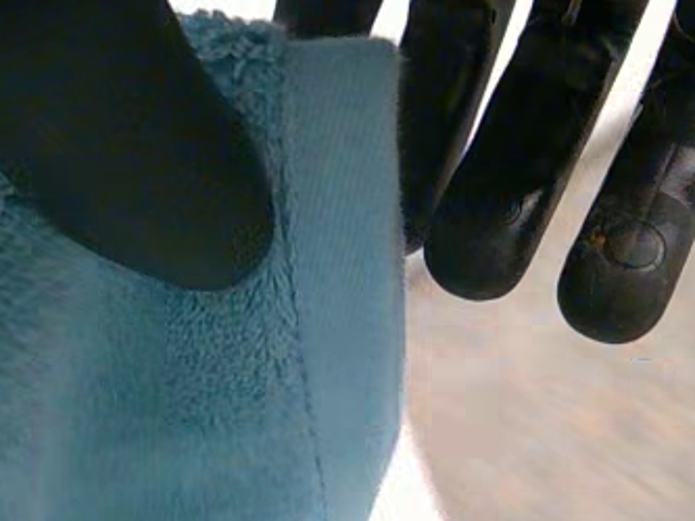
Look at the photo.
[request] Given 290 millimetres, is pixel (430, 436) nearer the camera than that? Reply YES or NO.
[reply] NO
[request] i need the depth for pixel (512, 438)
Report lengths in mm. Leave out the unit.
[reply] 665
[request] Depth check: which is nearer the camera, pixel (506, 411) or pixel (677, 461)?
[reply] pixel (677, 461)
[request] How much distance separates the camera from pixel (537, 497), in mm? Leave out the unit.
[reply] 623
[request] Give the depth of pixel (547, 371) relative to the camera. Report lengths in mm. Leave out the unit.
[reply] 683
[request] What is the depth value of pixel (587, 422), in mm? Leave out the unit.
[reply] 637
